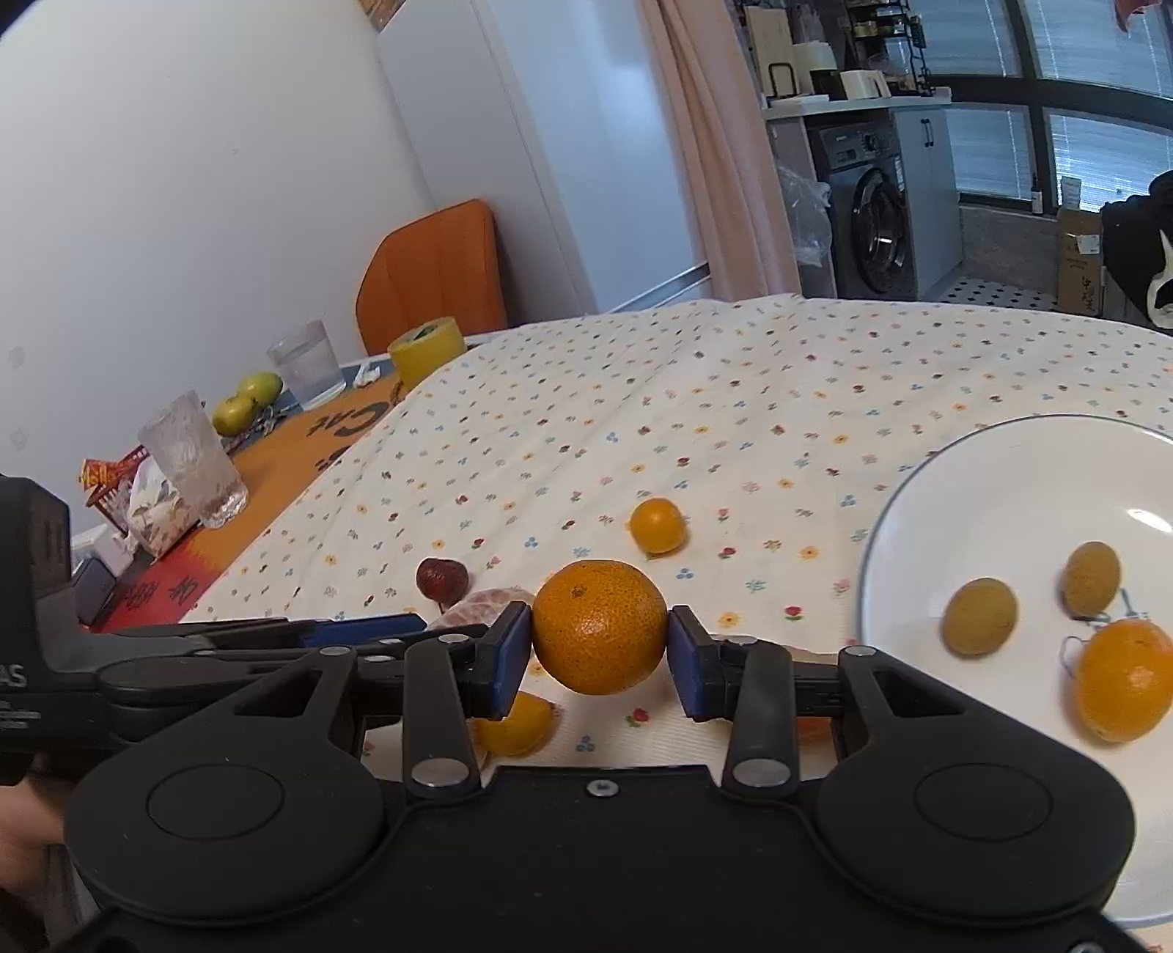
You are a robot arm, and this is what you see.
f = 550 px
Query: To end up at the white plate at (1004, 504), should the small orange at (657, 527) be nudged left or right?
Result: right
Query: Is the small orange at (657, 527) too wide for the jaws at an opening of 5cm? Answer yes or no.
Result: no
